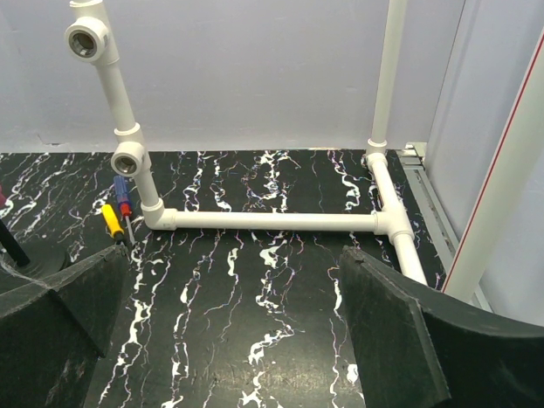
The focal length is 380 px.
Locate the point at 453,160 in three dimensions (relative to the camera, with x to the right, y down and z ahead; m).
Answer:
(0.293, -0.070, 0.628)

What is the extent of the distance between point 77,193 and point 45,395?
0.656m

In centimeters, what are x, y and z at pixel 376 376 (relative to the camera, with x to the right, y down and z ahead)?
(3.0, 4.9, 10.8)

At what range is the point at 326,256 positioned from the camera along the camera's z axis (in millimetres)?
540

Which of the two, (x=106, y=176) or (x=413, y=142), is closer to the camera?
(x=106, y=176)

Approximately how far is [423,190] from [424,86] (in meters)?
0.191

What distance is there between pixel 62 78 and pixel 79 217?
0.980ft

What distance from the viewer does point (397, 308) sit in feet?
0.306

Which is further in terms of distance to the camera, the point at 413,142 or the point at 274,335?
the point at 413,142

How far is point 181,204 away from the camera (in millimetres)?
638

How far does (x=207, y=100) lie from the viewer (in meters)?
0.739

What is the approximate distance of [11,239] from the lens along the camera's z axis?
18.69 inches

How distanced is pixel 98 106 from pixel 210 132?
0.232 m

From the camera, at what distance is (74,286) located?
10.1 cm

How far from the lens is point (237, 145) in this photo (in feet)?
2.605

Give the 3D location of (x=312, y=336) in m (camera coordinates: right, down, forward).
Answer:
(0.046, 0.155, 0.443)

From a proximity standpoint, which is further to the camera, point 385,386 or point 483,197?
point 483,197

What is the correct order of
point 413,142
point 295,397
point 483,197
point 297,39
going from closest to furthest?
point 483,197 → point 295,397 → point 297,39 → point 413,142

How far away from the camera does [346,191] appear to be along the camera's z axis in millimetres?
659

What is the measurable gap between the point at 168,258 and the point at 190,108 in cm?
33.9

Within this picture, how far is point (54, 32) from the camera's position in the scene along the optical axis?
2.187 feet

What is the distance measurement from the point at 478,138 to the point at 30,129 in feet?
2.782

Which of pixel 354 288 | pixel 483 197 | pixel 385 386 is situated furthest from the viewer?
pixel 483 197
